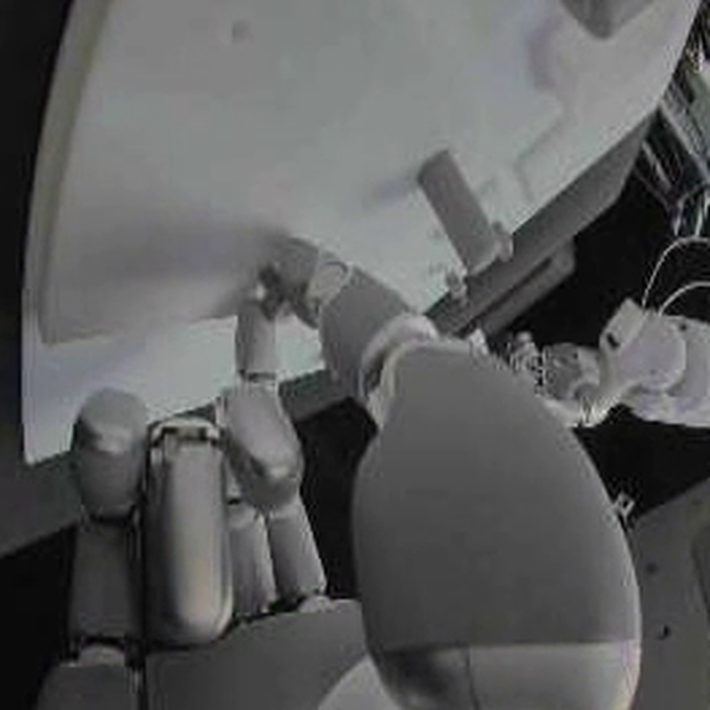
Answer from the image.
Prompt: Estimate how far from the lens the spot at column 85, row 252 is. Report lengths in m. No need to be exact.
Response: approximately 0.07 m

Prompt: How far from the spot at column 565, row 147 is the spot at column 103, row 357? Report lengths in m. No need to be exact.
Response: approximately 0.30 m

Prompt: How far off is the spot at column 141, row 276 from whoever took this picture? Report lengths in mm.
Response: approximately 93 mm

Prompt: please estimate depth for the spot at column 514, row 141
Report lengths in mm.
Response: approximately 179 mm

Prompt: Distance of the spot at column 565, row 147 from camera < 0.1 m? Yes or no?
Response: no

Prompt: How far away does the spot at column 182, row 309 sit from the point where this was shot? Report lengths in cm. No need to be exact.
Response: approximately 12 cm

